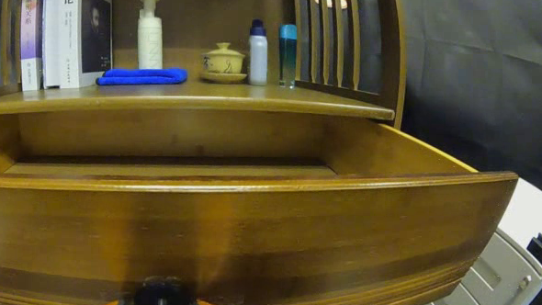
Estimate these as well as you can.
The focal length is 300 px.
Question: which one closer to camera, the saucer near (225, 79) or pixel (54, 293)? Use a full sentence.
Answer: In the comparison between the saucer near (225, 79) and pixel (54, 293), the closer to the camera is pixel (54, 293).

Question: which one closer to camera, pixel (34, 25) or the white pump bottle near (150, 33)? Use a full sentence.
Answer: In the comparison between pixel (34, 25) and the white pump bottle near (150, 33), the closer to the camera is pixel (34, 25).

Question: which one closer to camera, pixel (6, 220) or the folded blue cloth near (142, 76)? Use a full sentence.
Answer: In the comparison between pixel (6, 220) and the folded blue cloth near (142, 76), the closer to the camera is pixel (6, 220).

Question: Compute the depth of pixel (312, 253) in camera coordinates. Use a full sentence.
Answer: In this image, the depth of pixel (312, 253) is roughly 5.9 in.

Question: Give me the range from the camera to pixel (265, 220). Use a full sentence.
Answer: Seen from the camera, pixel (265, 220) lies at a depth of 5.2 in.

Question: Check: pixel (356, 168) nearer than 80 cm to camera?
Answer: Yes

